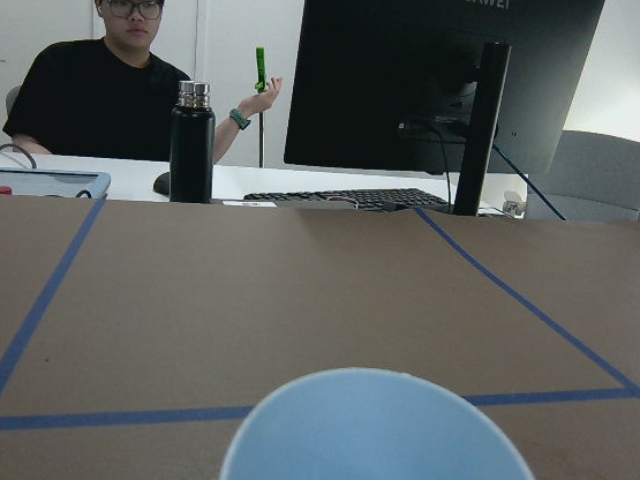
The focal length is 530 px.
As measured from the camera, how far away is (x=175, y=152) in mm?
862

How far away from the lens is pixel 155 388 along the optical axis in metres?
0.305

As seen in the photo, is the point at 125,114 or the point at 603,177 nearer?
the point at 125,114

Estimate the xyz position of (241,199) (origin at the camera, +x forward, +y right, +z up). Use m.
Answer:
(1.057, -0.156, 0.081)

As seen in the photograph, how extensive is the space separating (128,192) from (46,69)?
643mm

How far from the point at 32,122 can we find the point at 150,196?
0.646 m

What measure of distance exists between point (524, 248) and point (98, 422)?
51.0 cm

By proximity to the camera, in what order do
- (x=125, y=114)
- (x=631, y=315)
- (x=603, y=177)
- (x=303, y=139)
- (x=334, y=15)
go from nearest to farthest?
(x=631, y=315) < (x=334, y=15) < (x=303, y=139) < (x=125, y=114) < (x=603, y=177)

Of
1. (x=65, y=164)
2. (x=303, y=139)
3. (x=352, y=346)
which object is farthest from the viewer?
(x=65, y=164)

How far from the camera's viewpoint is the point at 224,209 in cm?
64.2

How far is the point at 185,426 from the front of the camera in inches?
10.96

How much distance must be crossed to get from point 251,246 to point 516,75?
0.575 m

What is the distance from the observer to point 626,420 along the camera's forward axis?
33.0 centimetres

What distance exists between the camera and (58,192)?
0.872 metres

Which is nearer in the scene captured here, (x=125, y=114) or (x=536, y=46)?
(x=536, y=46)

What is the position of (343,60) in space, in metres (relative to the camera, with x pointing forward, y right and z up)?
(0.745, 0.032, 0.251)

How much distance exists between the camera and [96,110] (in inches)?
57.20

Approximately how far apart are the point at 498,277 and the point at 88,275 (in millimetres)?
381

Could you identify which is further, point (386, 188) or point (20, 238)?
point (386, 188)

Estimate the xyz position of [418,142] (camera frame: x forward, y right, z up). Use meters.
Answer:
(0.840, 0.154, 0.154)

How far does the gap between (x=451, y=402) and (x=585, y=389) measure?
18.6 cm

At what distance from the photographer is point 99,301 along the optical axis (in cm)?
39.3

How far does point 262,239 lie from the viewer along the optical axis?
0.559 metres
